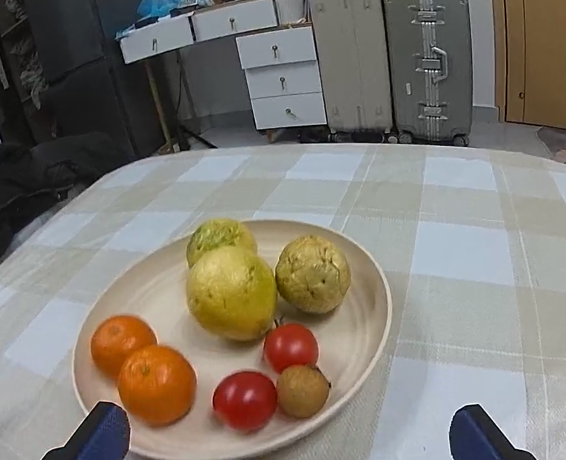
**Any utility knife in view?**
no

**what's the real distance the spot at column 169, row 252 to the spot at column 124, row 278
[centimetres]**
It's about 4.2 centimetres.

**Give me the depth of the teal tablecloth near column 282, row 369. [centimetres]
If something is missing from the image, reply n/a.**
n/a

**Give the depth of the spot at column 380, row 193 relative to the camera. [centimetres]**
It's 37.3 centimetres away.

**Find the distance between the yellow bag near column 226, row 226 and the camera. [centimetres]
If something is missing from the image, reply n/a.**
n/a

